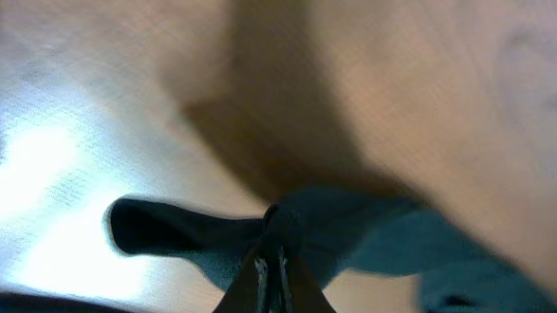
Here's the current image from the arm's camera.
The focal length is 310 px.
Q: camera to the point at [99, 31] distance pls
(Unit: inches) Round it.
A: 7 inches
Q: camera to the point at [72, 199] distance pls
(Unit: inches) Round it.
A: 8 inches
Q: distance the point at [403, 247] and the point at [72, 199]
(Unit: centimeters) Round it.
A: 29 centimeters
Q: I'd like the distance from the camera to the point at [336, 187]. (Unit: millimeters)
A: 272 millimeters
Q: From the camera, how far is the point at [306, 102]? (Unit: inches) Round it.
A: 9 inches
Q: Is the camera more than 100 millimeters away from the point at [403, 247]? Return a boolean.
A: true
